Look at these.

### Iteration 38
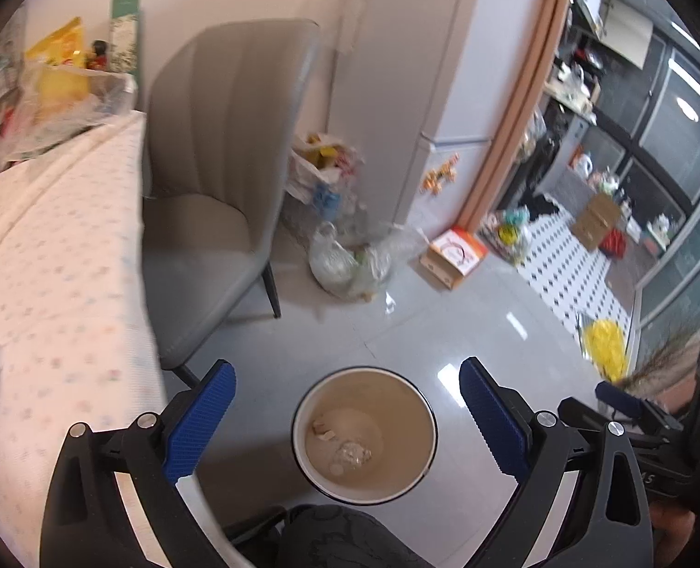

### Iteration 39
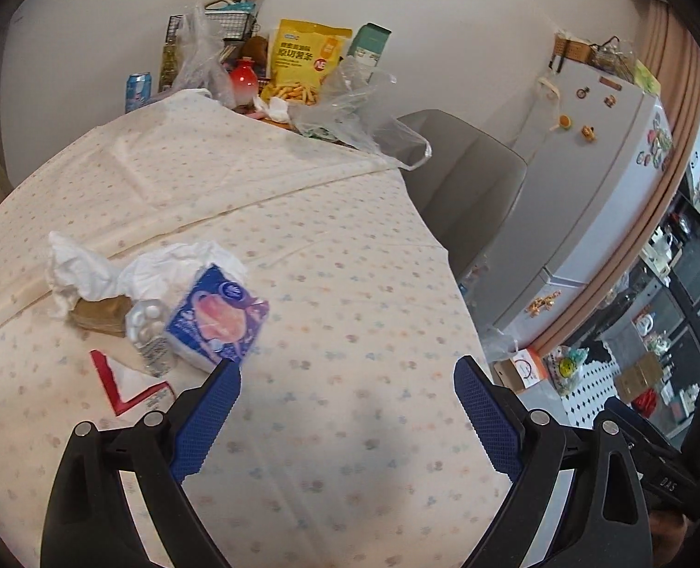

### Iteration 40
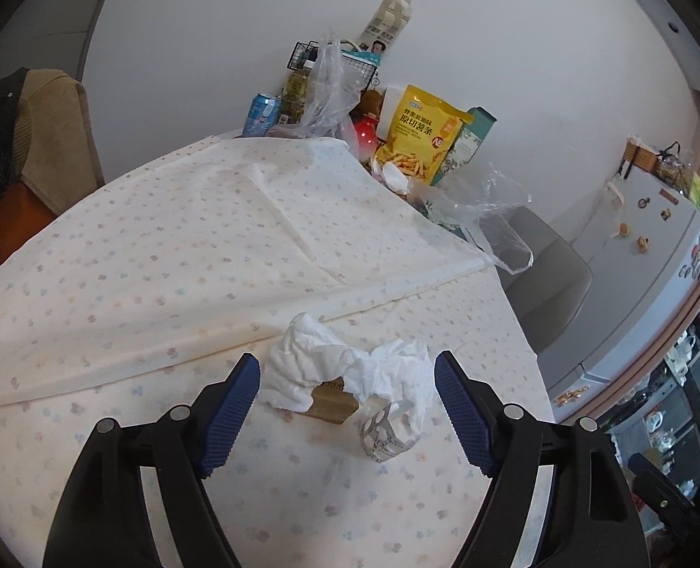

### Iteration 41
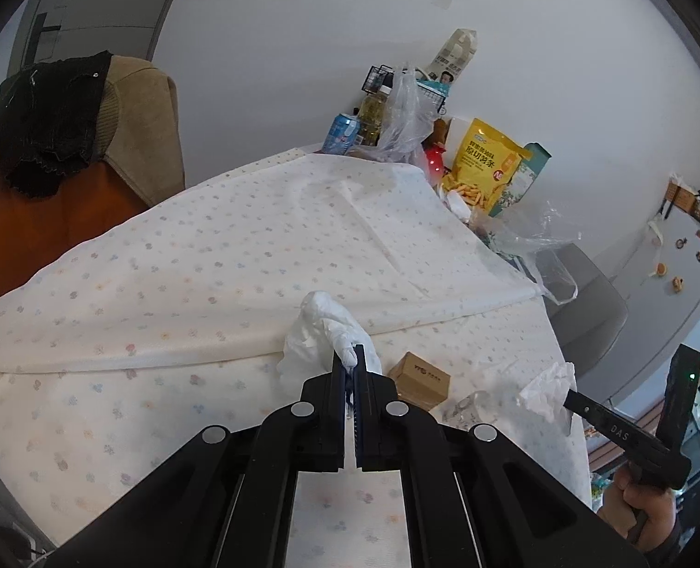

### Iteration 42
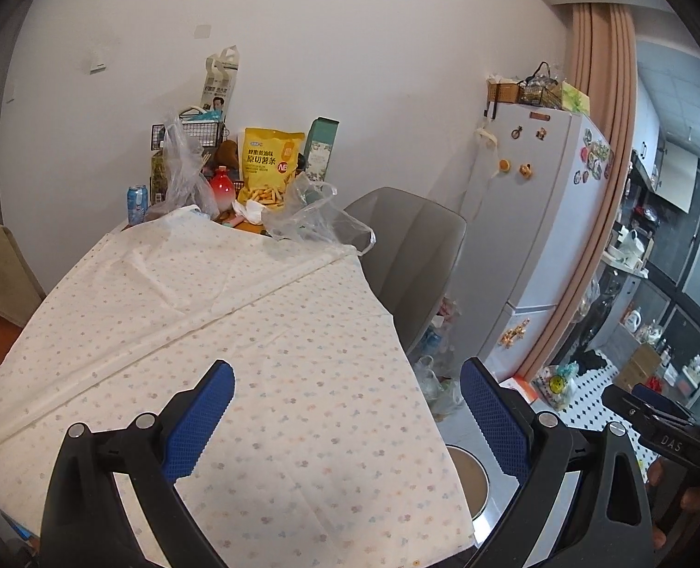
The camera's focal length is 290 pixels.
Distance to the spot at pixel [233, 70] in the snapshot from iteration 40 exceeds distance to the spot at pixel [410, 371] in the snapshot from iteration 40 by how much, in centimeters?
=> around 53.3 cm
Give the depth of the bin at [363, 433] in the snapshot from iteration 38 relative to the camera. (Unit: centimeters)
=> around 59.9 cm
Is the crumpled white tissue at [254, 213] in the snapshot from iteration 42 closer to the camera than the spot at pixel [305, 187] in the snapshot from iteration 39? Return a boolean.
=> false
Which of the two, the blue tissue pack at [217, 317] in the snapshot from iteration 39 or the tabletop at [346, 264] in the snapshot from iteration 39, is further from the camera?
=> the tabletop
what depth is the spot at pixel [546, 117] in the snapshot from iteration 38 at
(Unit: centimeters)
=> around 101.6 cm
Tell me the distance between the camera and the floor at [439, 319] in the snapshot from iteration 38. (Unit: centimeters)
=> around 108.4 cm
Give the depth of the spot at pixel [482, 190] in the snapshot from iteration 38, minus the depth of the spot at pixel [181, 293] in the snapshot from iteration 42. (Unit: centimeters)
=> 68.2 cm
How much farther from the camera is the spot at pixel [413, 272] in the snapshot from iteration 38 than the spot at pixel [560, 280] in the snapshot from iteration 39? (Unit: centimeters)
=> 30.8 cm
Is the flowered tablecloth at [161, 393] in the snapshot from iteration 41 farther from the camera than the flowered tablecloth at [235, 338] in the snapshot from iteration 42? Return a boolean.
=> false
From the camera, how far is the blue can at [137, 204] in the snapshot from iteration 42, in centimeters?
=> around 59.4 cm
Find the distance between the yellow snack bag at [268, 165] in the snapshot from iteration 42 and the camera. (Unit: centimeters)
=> around 82.2 cm
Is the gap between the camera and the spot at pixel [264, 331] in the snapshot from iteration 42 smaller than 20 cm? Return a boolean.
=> false
